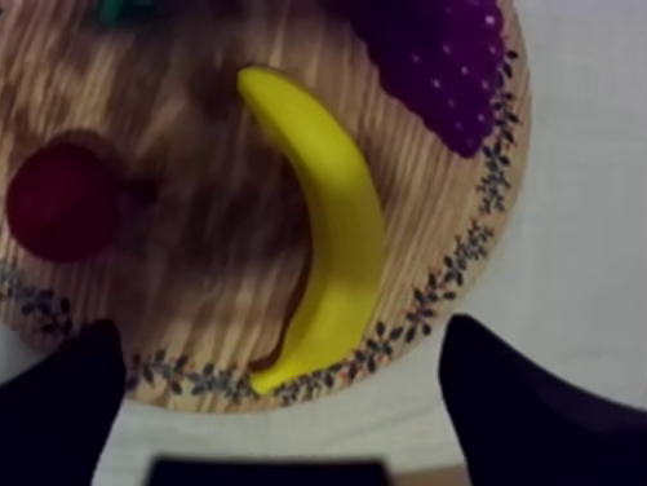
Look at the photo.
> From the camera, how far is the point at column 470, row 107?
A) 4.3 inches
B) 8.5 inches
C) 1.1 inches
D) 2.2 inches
B
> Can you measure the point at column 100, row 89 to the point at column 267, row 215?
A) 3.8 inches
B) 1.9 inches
A
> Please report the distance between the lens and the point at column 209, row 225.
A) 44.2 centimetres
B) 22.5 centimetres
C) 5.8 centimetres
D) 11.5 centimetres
B
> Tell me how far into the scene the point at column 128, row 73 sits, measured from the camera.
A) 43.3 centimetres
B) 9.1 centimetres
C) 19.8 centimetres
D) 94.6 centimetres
C
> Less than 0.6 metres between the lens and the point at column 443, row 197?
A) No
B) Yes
B
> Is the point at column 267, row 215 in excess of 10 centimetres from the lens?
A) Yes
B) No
A
